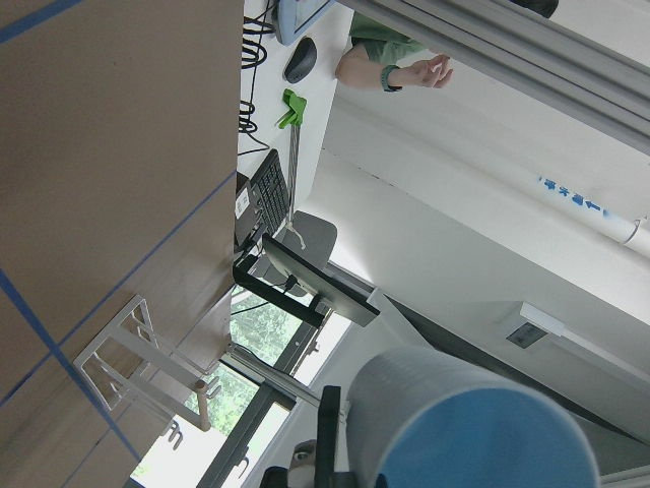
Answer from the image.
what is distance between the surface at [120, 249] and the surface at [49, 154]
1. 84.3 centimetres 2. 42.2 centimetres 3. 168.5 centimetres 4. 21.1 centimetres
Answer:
4
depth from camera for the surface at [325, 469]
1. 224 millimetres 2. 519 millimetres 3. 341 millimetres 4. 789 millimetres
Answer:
1
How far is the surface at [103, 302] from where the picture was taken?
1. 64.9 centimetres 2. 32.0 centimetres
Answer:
1
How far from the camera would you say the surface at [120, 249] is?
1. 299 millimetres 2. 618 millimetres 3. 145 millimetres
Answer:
2
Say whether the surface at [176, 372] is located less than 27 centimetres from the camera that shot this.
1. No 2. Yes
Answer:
1
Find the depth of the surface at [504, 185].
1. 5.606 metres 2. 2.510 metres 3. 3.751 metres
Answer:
2
